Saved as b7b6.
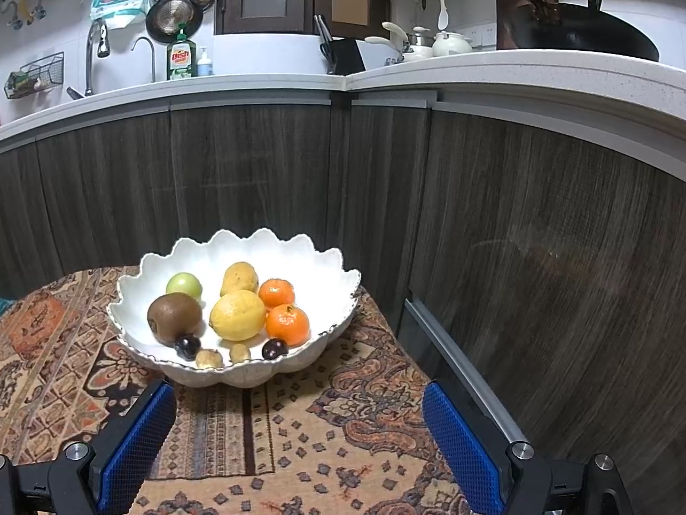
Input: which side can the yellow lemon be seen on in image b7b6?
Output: left
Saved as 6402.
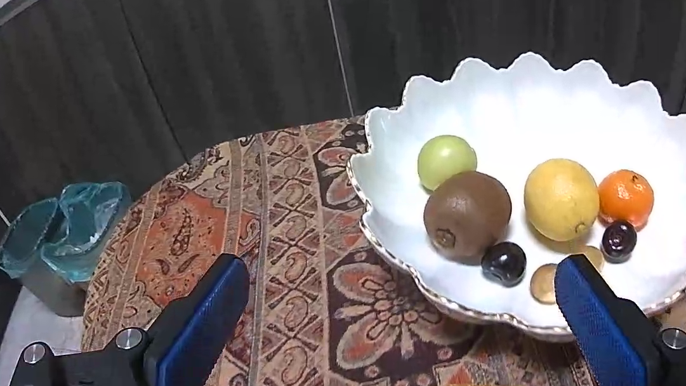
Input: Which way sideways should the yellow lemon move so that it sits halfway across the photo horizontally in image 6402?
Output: left
